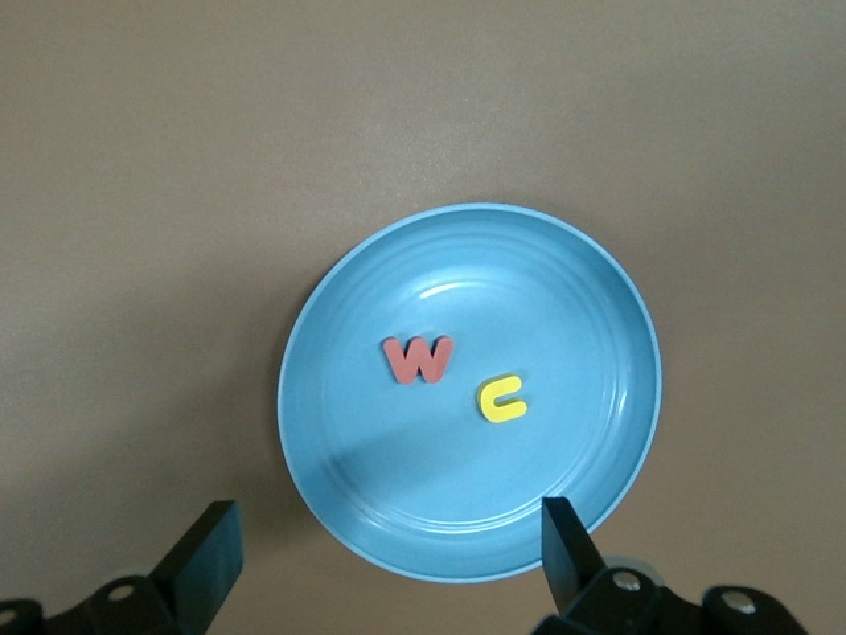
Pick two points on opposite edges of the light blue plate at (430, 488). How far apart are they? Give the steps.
Actual size ≈ 19.5 cm
Edge pixels: (304, 497), (633, 285)
Apparent size = √((633 - 304)² + (497 - 285)²) = 391 px
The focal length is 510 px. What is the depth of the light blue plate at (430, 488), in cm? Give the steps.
Depth = focal length × actual size / apparent size = 510 × 19.5 / 391 = 25.4 cm
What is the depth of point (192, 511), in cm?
26.4
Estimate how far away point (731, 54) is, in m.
0.274
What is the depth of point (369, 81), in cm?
24.8
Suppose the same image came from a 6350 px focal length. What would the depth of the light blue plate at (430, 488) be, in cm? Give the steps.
Depth = focal length × actual size / apparent size = 6350 × 19.5 / 391 = 316.7 cm
